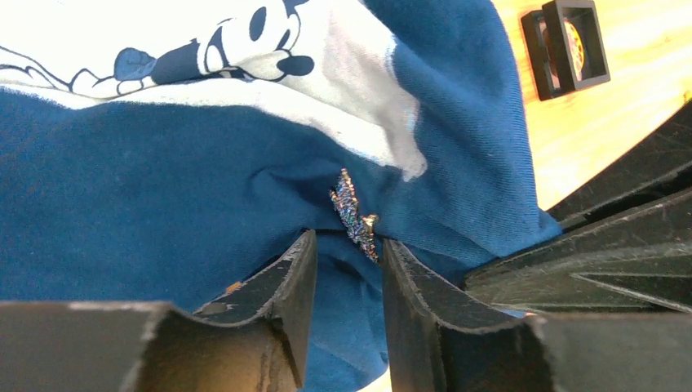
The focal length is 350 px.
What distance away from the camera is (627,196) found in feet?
0.346

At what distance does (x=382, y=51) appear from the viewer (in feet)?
0.388

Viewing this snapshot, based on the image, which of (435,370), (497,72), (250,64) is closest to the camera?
(435,370)

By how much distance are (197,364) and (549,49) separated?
31.9 cm

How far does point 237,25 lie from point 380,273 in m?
0.114

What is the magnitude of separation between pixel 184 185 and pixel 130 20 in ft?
0.229

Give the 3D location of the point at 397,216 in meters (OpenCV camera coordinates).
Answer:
(0.017, 0.006, 0.132)

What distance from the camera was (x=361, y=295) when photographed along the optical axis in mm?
162

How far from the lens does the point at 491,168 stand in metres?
0.114

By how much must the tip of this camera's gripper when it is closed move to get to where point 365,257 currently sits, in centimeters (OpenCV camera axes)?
(0.7, 0.8, 0.4)

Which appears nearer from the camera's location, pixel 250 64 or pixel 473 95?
pixel 473 95

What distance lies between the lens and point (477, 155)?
11.2 cm

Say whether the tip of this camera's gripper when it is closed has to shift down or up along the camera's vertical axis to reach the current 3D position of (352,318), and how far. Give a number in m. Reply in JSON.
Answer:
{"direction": "down", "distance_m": 0.037}

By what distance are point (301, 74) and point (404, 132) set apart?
47mm

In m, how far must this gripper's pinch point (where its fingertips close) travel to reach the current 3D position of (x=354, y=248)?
0.007

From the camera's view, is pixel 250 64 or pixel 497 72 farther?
pixel 250 64

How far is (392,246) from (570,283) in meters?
0.061

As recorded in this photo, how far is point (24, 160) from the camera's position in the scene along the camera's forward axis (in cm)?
11.9

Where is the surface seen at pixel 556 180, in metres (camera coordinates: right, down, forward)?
(0.171, -0.016, 0.293)

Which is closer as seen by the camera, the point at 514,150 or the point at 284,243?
the point at 514,150

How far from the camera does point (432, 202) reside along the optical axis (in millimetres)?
124

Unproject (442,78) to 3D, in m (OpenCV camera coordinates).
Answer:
(0.029, -0.039, 0.113)

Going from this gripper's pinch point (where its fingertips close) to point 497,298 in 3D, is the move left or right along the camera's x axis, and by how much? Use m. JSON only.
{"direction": "right", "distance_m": 0.053}

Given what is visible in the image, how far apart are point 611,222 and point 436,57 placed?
7.5cm

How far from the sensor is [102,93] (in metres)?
0.127

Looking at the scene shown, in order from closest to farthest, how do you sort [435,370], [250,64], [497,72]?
1. [435,370]
2. [497,72]
3. [250,64]

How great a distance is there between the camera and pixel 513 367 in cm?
4.3
